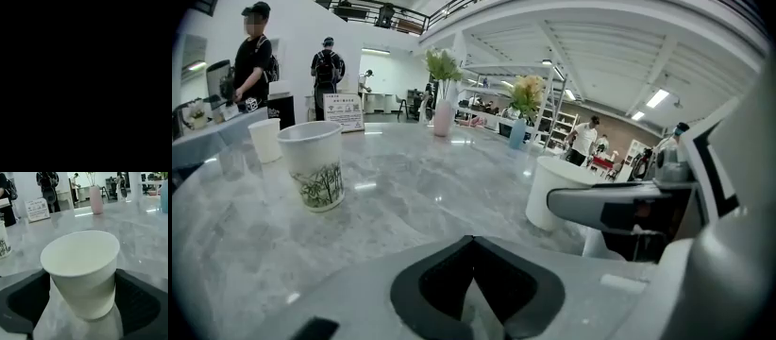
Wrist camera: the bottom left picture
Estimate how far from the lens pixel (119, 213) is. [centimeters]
44.3 centimeters

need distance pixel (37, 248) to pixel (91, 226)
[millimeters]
187 millimeters

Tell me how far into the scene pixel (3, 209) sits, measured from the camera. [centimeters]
50.0 centimeters

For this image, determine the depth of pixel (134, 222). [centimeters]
34.4 centimeters

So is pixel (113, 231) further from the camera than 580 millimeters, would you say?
no

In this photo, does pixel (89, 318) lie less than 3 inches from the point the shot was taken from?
no

